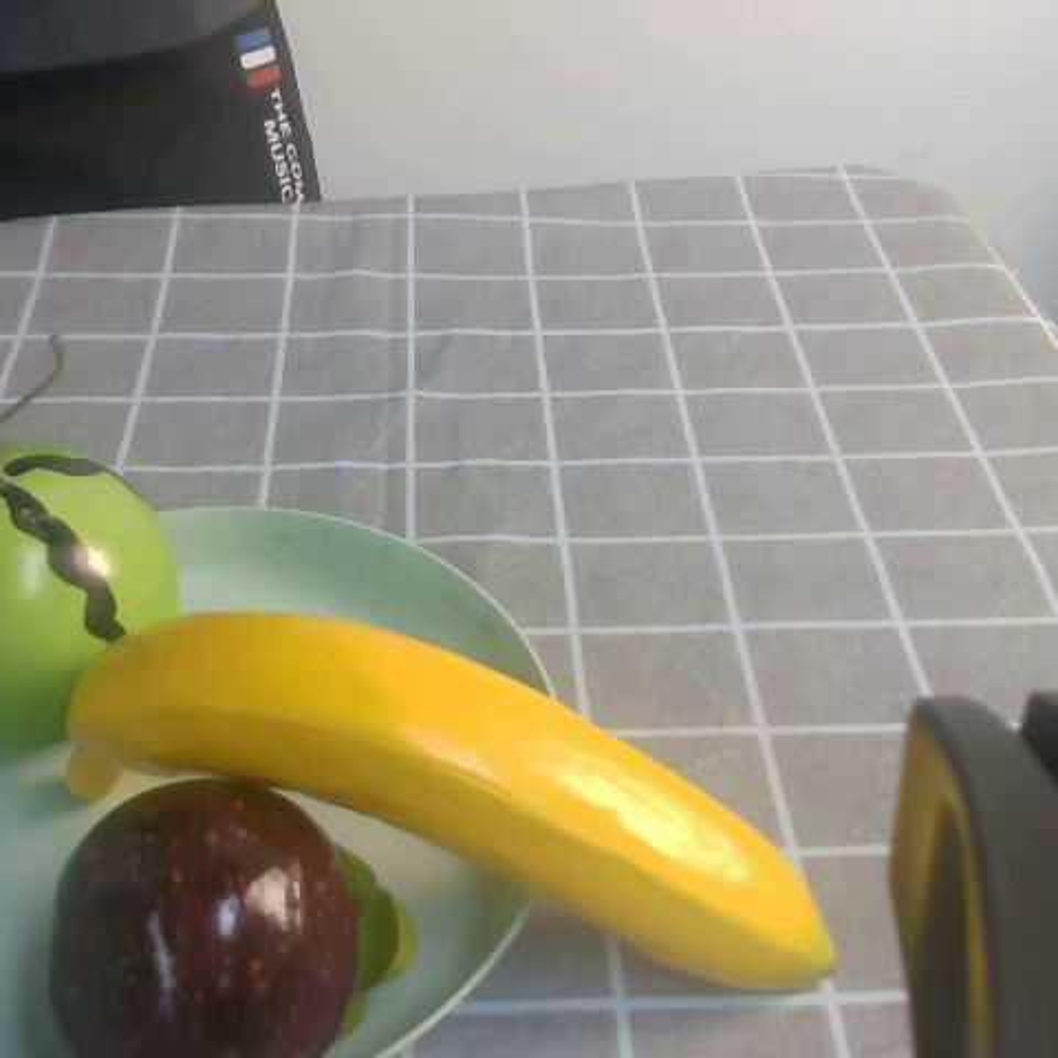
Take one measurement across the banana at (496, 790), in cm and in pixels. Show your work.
Actual size ~ 16.9 cm
Opposite edges: (88, 671), (800, 880)
Size in the image = sqrt((800 - 88)**2 + (880 - 671)**2) = 742 px
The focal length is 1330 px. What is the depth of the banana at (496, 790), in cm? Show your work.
Depth = focal length * actual size / size in the image = 1330 * 16.9 / 742 = 30.3 cm
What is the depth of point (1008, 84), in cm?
92.4
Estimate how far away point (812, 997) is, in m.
0.317
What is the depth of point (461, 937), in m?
0.316
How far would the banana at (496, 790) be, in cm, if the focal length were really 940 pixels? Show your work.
Depth = focal length * actual size / size in the image = 940 * 16.9 / 742 = 21.4 cm
